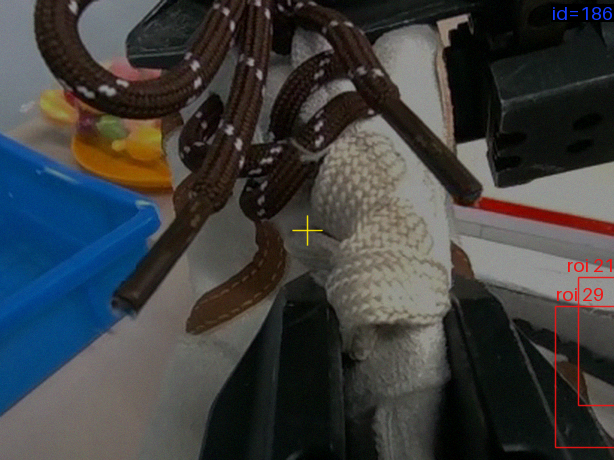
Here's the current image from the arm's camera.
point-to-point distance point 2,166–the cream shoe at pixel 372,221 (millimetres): 429
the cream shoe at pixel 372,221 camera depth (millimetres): 76
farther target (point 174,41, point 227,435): point 174,41
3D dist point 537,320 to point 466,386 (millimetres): 168
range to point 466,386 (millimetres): 63
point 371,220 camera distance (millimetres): 76
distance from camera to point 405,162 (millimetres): 80
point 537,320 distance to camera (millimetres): 216
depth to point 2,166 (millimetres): 436
